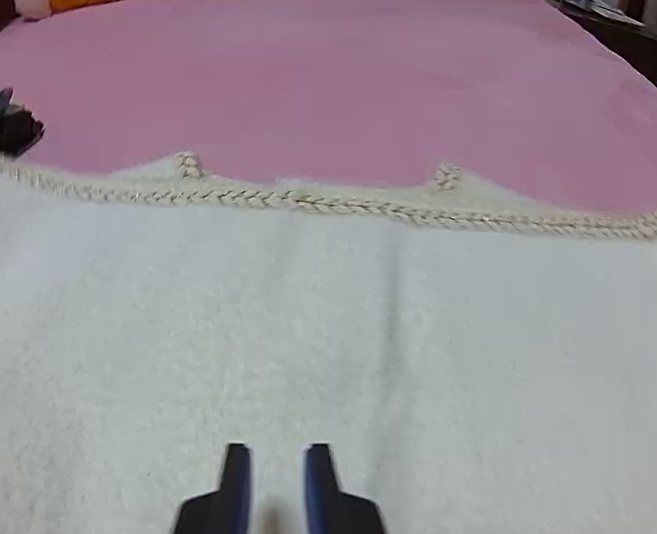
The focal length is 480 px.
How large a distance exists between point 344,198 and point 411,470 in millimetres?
172

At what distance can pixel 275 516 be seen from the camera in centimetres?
14.2

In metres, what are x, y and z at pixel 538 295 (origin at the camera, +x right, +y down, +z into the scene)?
(0.112, 0.012, 0.237)

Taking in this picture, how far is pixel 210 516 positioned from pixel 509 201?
28.7 centimetres

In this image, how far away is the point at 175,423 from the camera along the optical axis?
0.537 ft

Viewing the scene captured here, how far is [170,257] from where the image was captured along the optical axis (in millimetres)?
234

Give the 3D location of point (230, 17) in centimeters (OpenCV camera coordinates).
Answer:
(-15.5, -43.5, 73.4)

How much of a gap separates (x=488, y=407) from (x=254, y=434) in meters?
0.096

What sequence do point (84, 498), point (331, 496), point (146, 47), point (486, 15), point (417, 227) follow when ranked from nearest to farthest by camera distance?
point (331, 496), point (84, 498), point (417, 227), point (146, 47), point (486, 15)

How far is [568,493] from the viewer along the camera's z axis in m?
0.154

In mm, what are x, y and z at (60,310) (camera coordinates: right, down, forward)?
(-125, 18, 199)

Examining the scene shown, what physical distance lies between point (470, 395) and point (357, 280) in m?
0.079

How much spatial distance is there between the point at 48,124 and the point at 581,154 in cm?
54.8

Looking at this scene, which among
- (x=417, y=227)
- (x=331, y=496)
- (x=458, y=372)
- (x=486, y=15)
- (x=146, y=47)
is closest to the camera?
(x=331, y=496)

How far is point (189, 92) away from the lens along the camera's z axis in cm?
48.2

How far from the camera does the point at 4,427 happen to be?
0.150 meters

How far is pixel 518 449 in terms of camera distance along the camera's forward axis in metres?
0.170

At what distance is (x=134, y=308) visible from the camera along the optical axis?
20.5cm

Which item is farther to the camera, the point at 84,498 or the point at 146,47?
the point at 146,47

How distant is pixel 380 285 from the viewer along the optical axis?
0.232 metres

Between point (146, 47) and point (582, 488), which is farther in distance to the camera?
point (146, 47)

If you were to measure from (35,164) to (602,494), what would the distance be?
1.592 feet

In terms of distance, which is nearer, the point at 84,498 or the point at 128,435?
the point at 84,498
